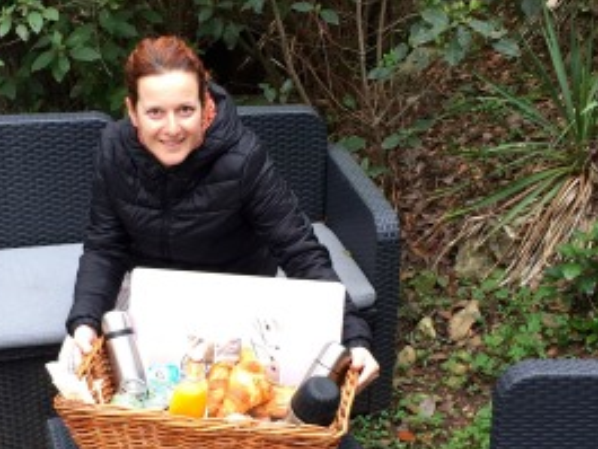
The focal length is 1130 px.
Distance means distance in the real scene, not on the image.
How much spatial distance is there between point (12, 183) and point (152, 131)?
125cm

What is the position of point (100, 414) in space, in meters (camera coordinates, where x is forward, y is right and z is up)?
(2.48, -0.44, -0.42)

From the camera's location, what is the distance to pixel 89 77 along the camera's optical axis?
14.1 ft

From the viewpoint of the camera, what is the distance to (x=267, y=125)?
4.06 metres

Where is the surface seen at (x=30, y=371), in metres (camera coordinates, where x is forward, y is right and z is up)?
(3.52, -0.85, -0.46)

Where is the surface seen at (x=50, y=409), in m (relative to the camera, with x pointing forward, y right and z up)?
(3.56, -0.79, -0.59)

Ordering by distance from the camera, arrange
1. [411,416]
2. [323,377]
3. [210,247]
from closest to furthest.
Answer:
[323,377]
[210,247]
[411,416]

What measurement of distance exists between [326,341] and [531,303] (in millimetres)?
1593

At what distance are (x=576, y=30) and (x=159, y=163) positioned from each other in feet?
7.23

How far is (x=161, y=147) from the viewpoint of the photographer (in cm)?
290

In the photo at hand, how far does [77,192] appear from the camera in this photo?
13.2ft

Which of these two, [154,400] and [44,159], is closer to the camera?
[154,400]

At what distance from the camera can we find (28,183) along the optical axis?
3.96 m

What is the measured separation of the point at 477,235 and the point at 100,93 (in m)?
1.58

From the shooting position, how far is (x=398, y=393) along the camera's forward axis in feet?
13.2

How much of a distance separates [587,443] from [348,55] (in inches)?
98.8

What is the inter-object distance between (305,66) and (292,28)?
177 millimetres

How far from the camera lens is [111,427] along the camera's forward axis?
2.51 meters

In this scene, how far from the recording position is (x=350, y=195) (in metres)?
3.93

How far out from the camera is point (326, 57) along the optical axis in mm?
4785

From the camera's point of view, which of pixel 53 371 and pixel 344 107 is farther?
pixel 344 107

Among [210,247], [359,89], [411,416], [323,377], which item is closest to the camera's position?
[323,377]

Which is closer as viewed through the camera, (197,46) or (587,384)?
(587,384)
